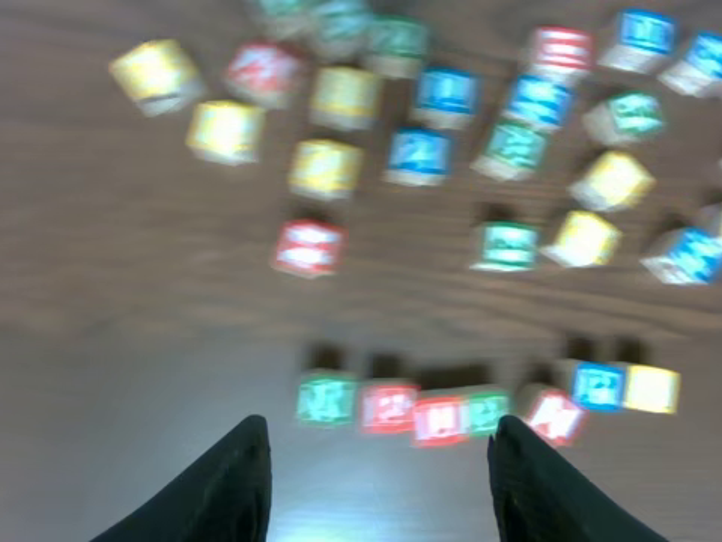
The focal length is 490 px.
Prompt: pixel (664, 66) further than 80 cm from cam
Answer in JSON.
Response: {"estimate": false}

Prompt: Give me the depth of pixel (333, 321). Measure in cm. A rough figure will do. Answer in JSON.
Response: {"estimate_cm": 35}

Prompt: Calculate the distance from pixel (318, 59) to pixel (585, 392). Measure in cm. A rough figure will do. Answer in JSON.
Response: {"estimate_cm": 31}

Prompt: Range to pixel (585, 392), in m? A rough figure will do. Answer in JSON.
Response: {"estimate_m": 0.33}

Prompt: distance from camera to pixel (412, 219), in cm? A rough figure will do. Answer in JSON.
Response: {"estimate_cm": 36}

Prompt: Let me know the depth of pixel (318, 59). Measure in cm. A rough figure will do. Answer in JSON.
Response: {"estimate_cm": 36}

